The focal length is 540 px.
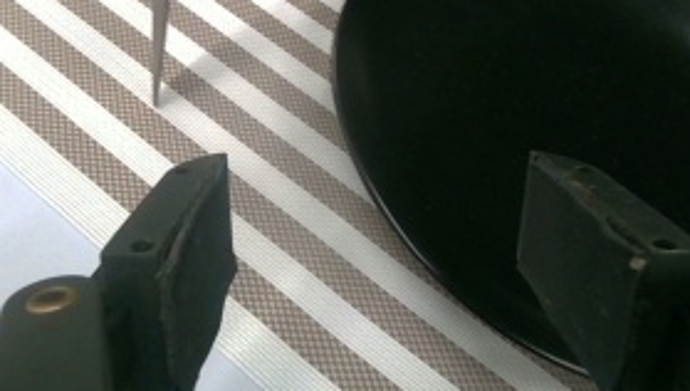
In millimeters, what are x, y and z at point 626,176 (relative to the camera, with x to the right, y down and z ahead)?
(111, -8, 215)

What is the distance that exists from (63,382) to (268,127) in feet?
0.502

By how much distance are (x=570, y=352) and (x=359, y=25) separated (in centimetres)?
13.1

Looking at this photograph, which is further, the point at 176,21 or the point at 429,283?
the point at 176,21

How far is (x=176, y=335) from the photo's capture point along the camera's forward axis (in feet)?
0.236

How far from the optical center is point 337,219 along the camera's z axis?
0.620ft

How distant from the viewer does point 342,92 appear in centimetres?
18.0

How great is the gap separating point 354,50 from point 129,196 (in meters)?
0.094

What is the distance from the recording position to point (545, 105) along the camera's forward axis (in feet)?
0.732

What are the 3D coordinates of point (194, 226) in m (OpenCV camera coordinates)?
(-0.022, 0.004, 0.079)

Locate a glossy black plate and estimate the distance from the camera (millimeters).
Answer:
[592, 73], 236 millimeters

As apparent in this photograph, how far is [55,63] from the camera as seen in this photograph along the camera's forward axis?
7.60 inches

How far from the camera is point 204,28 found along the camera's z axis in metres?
0.214

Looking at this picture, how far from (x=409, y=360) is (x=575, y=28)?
6.75 inches

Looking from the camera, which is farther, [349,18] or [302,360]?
[349,18]

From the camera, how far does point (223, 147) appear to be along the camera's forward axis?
7.57 inches

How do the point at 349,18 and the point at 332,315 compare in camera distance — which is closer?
the point at 332,315

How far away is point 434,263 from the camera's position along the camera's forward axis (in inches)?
6.24
